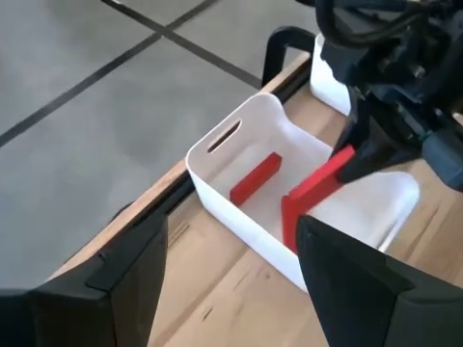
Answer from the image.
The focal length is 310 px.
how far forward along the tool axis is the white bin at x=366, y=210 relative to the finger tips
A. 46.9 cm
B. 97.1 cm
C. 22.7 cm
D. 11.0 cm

C

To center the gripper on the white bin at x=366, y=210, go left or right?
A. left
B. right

B

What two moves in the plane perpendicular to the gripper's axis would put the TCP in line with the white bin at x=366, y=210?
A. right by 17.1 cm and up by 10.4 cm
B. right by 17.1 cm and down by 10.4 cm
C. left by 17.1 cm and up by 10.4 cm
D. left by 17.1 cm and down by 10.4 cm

B

